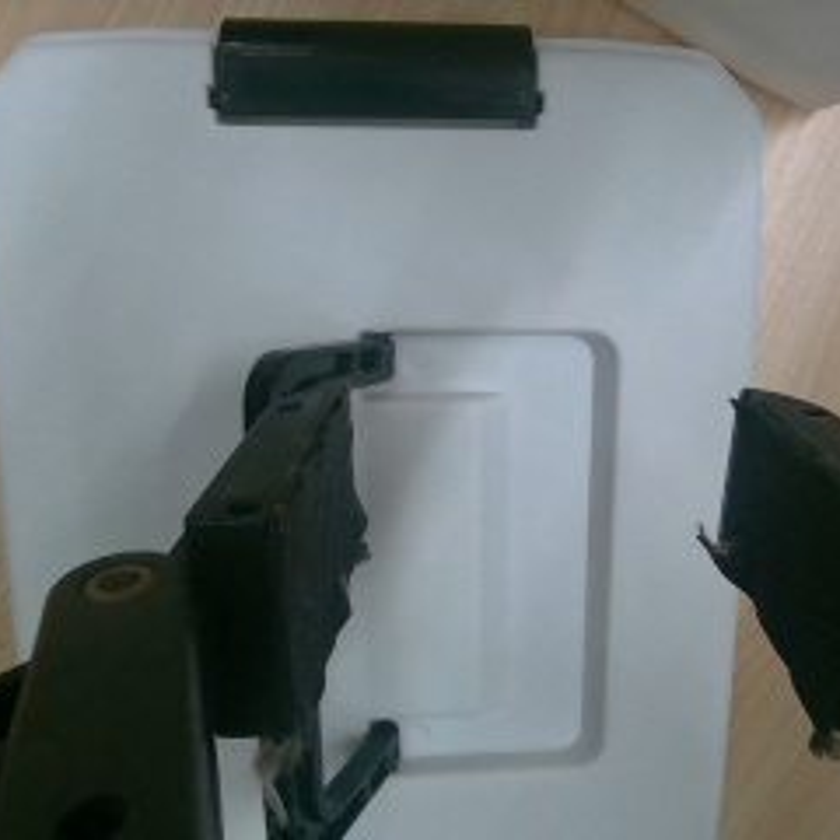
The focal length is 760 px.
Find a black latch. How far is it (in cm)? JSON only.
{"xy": [306, 71], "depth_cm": 16.1}
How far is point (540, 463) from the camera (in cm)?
18.5
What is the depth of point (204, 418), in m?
0.17
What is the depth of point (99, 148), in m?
0.16
